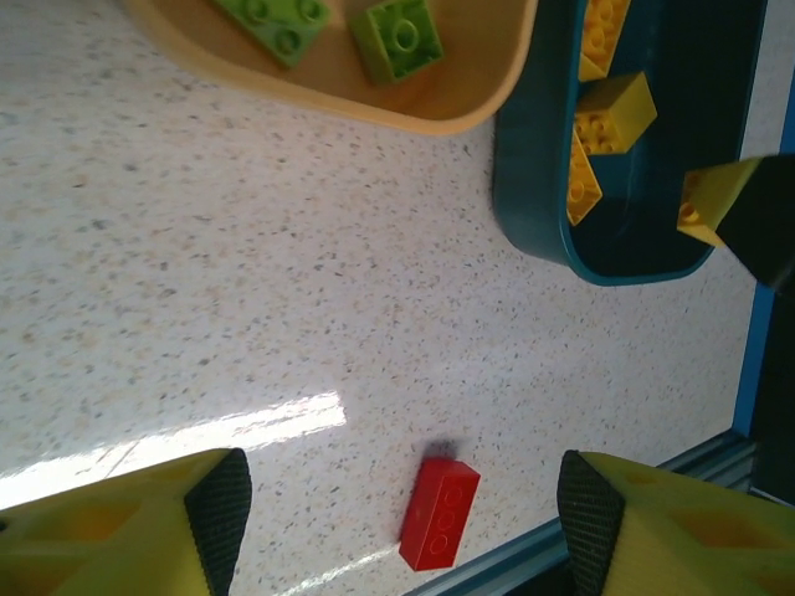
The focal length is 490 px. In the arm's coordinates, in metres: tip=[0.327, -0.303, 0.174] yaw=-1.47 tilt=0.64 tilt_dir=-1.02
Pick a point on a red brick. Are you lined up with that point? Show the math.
Red brick: at (440, 513)
Spot straight below the gripper: (216, 311)
Gap right in the image: about 0.116 m
Gap up in the image: about -0.137 m
Image right, in the arm's axes = (cos(yaw), sin(yaw)) = (cos(-1.47), sin(-1.47)) = (0.101, -0.995)
Image up, in the arm's axes = (-sin(yaw), cos(yaw)) = (0.995, 0.101)
Move = gap right * image right + gap up * image up = 0.116 * (0.101, -0.995) + (-0.137) * (0.995, 0.101) = (-0.125, -0.129) m
New position = tip + move = (0.327, -0.303) + (-0.125, -0.129) = (0.202, -0.432) m
Distance to move = sqrt((-0.125)^2 + (-0.129)^2) = 0.180 m
Lined up (within 0.02 m)? 0.180 >= 0.02, so no
